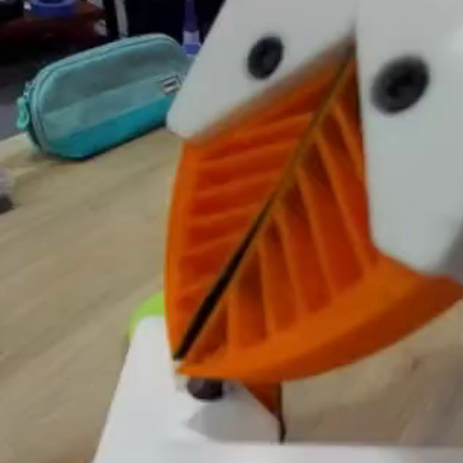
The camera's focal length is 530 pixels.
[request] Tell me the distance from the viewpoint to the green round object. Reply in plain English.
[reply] Along the camera's viewing axis, the green round object is 387 mm out.
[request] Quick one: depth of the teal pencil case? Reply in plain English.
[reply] The estimated depth of the teal pencil case from the camera is 589 mm.
